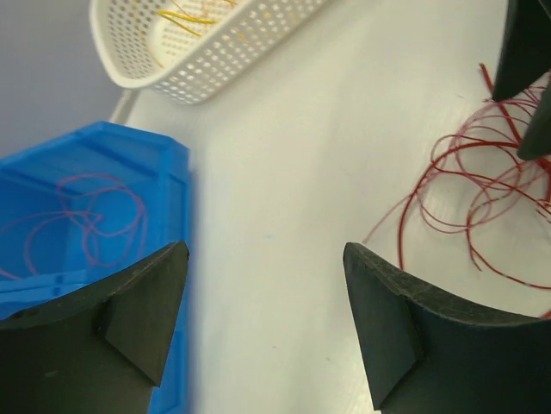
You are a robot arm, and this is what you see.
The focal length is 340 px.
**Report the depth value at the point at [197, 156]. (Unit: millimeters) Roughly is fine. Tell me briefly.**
Roughly 406 mm.

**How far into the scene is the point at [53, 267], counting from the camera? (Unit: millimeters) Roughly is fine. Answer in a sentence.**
I'd say 436 mm.

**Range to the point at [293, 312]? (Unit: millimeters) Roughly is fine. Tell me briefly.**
Roughly 310 mm from the viewpoint.

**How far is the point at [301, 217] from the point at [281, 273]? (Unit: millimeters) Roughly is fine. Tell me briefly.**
Just about 57 mm.

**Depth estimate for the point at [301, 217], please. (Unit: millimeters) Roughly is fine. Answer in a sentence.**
The camera is 330 mm from the point at [301, 217].

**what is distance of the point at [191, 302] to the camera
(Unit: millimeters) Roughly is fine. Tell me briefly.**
359 mm from the camera.

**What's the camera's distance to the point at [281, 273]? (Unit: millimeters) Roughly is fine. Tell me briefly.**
Around 324 mm.

